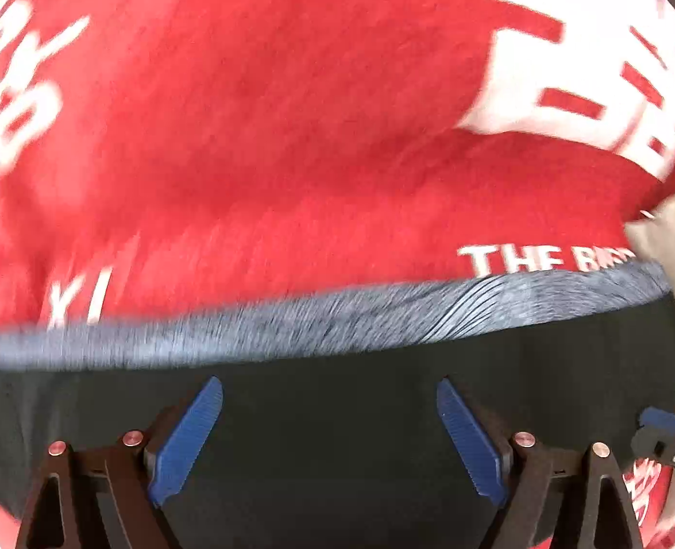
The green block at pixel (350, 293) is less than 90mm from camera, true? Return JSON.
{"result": null}
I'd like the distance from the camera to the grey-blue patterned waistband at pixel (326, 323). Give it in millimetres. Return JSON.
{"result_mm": 146}
